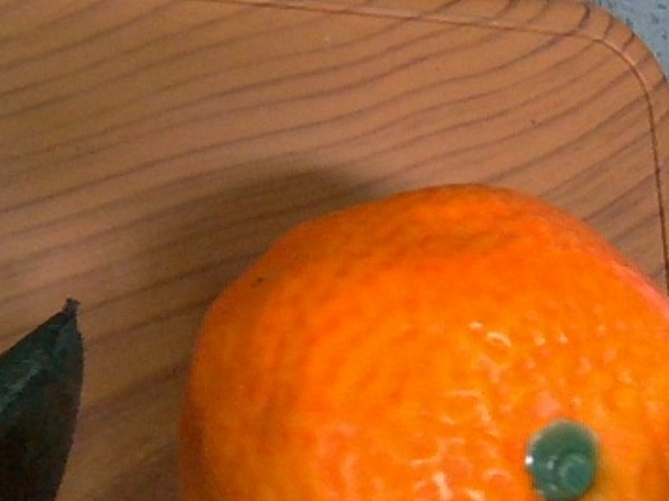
I need to move sideways to line up with the orange seen at (446,423), and the move is 0.3 cm right.
